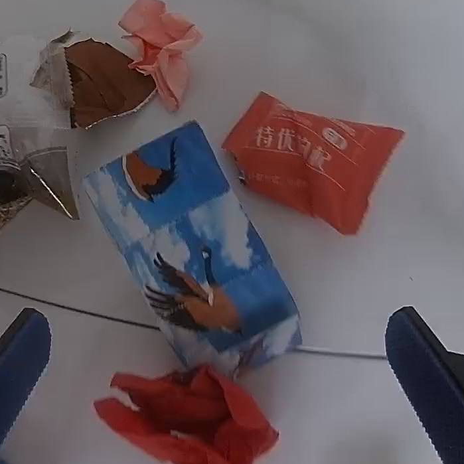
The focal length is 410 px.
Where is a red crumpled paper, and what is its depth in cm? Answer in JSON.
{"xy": [205, 437], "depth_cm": 12.4}
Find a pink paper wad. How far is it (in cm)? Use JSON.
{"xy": [162, 40], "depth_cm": 19.4}
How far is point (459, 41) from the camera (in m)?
0.207
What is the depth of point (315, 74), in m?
0.204
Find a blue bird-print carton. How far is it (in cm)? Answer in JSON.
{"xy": [198, 239], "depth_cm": 15.0}
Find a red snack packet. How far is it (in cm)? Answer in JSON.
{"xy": [310, 158], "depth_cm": 16.3}
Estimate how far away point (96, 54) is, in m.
0.203
